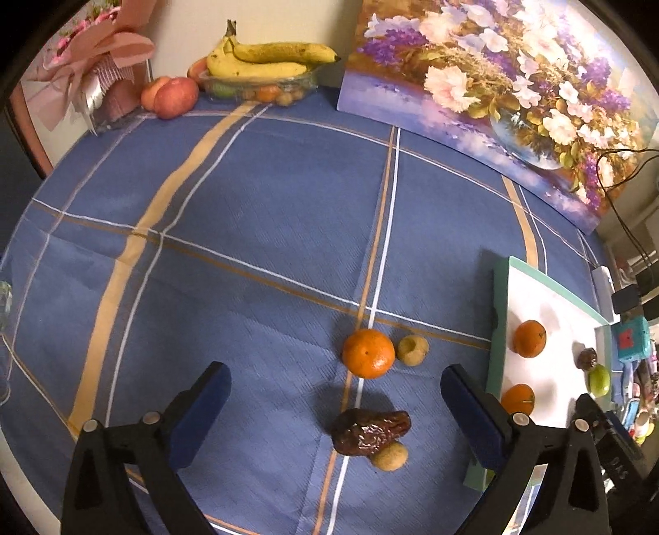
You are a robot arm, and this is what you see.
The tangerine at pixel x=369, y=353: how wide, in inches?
About 1.3 inches
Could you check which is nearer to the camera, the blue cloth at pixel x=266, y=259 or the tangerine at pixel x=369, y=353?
The tangerine
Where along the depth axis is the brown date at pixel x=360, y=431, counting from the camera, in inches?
About 5.3 inches
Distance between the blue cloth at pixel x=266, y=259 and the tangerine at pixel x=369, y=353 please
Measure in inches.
About 4.4 inches
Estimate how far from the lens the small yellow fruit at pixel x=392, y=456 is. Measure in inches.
About 5.6 inches
